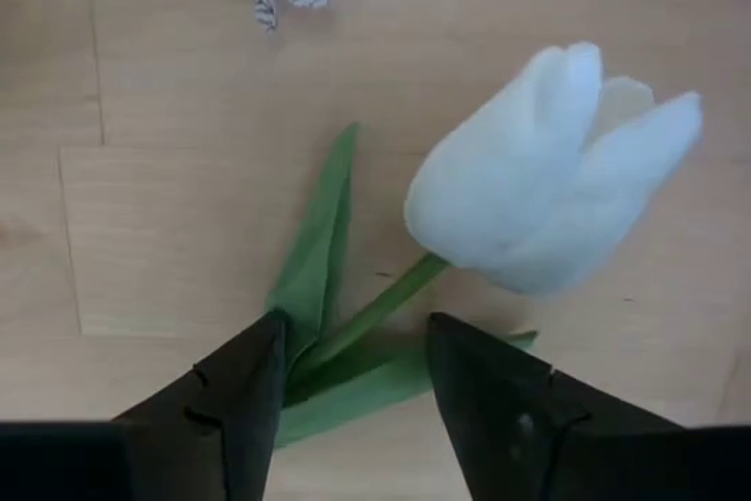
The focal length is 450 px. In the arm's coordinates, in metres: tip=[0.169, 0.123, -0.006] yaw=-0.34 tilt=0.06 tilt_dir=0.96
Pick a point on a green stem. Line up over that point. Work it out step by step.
Green stem: pixel (387, 305)
Where the gripper would land: (354, 329)
Error right in the picture ≈ 0.007 m
Error up in the picture ≈ 0.007 m
Picture right, in the arm's axes = (cos(yaw), sin(yaw)) = (cos(-0.34), sin(-0.34)) = (0.943, -0.333)
Picture up, in the arm's axes = (-sin(yaw), cos(yaw)) = (0.333, 0.943)
Move = error right × picture right + error up × picture up = 0.007 × (0.943, -0.333) + 0.007 × (0.333, 0.943) = (0.009, 0.004) m
Goal = tip + move = (0.169, 0.123) + (0.009, 0.004) = (0.178, 0.127) m
Distance to move = √(0.009² + 0.004²) = 0.010 m
Lined up to begin with (within 0.02 m)? 0.010 < 0.02, so yes
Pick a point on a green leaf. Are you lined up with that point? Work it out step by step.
Green leaf: pixel (303, 292)
Where the gripper would land: (354, 329)
Error right in the picture ≈ -0.012 m
Error up in the picture ≈ 0.010 m
Picture right, in the arm's axes = (cos(yaw), sin(yaw)) = (cos(-0.34), sin(-0.34)) = (0.943, -0.333)
Picture up, in the arm's axes = (-sin(yaw), cos(yaw)) = (0.333, 0.943)
Move = error right × picture right + error up × picture up = -0.012 × (0.943, -0.333) + 0.010 × (0.333, 0.943) = (-0.008, 0.013) m
Goal = tip + move = (0.169, 0.123) + (-0.008, 0.013) = (0.161, 0.136) m
Distance to move = √((-0.008)² + 0.013²) = 0.015 m
Lined up (within 0.02 m)? 0.015 < 0.02, so yes
